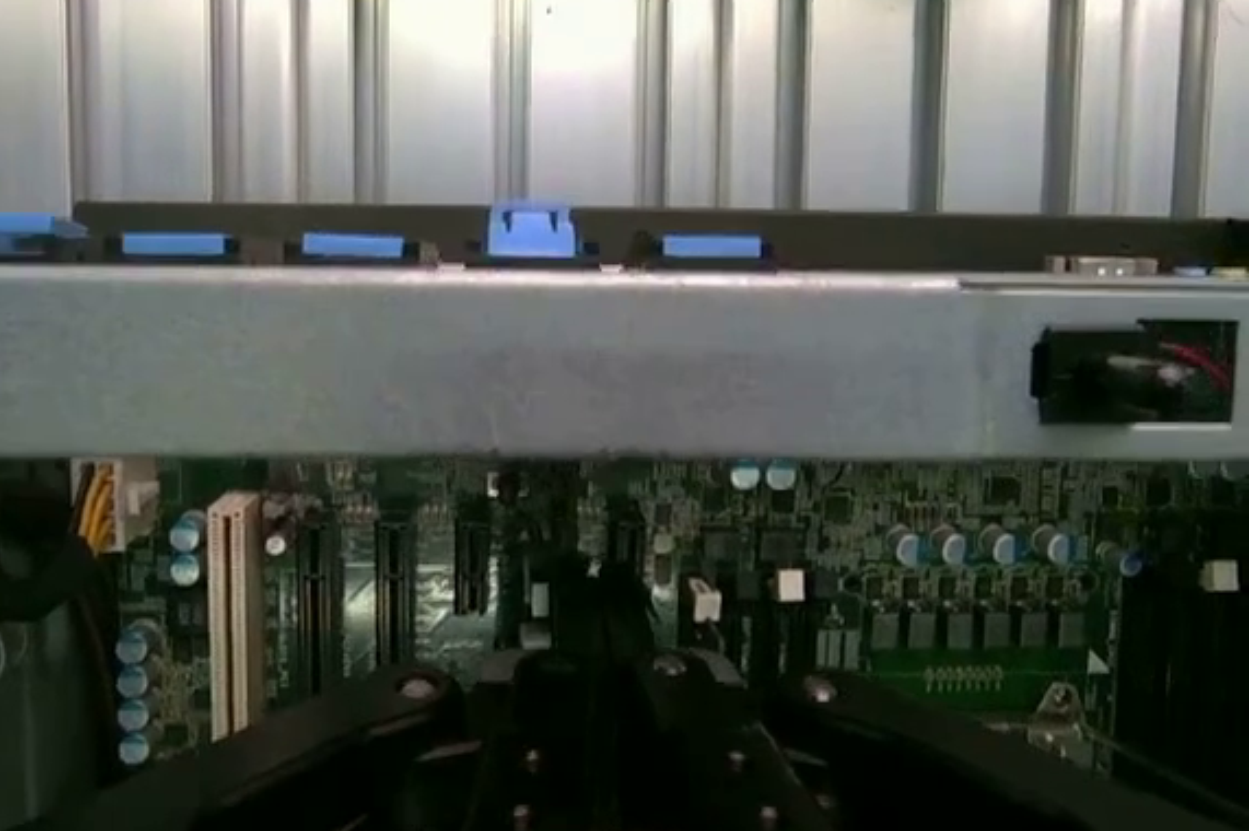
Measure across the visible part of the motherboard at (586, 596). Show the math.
True size ≈ 27.4 cm
Edges: (121, 613), (1135, 576)
Size in pixels = sqrt((1135 - 121)^2 + (613 - 576)^2) = 1015 px
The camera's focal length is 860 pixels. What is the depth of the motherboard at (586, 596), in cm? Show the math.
Depth = focal length * true size / size in pixels = 860 * 27.4 / 1015 = 23.2 cm
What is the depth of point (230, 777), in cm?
8.1
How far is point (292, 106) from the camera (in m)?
0.238
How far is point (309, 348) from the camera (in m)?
0.076
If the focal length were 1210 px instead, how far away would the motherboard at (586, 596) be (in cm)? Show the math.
Depth = focal length * true size / size in pixels = 1210 * 27.4 / 1015 = 32.7 cm
